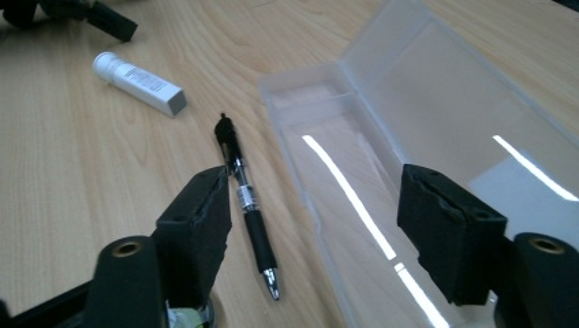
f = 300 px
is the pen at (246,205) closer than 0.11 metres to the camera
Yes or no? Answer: No.
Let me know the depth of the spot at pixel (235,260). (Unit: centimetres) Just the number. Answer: 18.1
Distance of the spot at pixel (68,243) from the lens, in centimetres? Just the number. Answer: 18.8
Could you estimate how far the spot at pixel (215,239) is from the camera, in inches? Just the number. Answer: 3.3
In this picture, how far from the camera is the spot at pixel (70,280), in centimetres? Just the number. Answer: 17.5
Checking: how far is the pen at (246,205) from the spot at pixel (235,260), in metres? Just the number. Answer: 0.034
